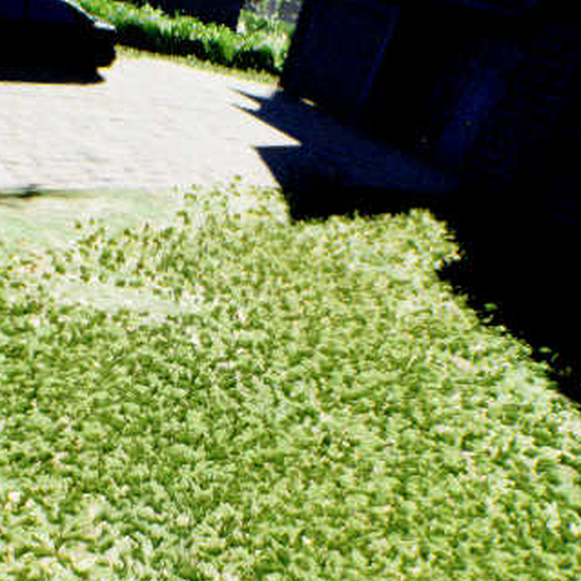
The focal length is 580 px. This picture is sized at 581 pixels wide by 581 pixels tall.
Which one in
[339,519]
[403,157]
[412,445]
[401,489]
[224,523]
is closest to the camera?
[224,523]

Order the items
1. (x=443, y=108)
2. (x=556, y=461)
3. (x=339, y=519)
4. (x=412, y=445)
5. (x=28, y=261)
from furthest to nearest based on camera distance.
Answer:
(x=443, y=108)
(x=28, y=261)
(x=556, y=461)
(x=412, y=445)
(x=339, y=519)

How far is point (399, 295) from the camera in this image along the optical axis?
8.00 m

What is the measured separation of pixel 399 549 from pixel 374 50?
16.8 m

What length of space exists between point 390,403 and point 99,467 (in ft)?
9.53

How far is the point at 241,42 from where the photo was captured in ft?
97.7

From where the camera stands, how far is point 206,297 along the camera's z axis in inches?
250

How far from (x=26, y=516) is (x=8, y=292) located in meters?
2.70

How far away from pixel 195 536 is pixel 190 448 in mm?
759

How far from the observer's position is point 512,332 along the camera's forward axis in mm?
7664

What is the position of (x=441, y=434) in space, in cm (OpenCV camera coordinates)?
(128, 127, 522)

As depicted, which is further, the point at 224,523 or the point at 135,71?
the point at 135,71

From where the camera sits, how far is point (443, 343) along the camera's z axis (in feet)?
22.9

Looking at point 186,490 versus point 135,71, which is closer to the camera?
point 186,490

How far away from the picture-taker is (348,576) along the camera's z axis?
3771 millimetres

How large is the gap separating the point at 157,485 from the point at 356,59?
56.9ft

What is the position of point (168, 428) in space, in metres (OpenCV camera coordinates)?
(-0.96, 1.09, 4.40)

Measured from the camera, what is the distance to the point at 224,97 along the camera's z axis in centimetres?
1595

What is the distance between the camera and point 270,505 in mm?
4088

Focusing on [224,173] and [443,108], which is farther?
[443,108]

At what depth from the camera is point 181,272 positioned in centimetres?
680

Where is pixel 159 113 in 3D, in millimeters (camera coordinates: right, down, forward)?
(-2861, -3680, 12875)

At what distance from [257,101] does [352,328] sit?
11954 mm
